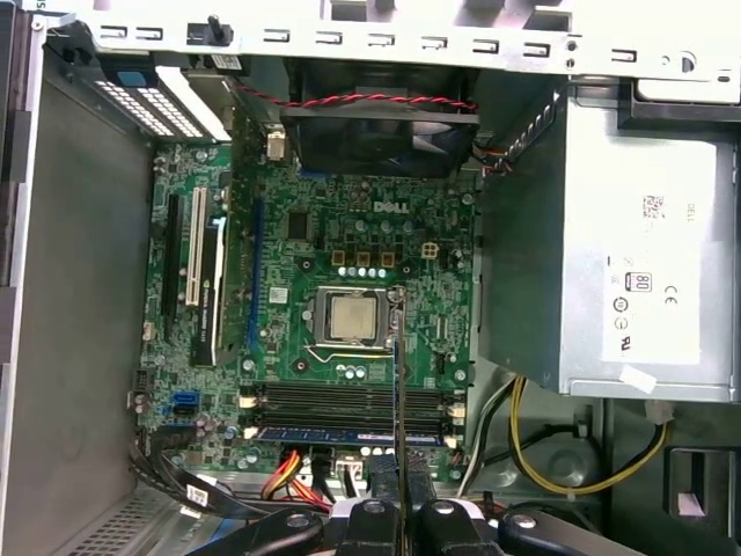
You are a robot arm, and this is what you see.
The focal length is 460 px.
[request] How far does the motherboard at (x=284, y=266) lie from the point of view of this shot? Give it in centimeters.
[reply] 34.3 cm.
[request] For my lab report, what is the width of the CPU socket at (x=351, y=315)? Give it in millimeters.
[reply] 54 mm.
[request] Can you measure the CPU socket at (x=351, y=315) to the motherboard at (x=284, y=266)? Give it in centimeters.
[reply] 6.2 cm.
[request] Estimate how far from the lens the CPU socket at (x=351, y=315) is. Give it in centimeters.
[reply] 33.6 cm.
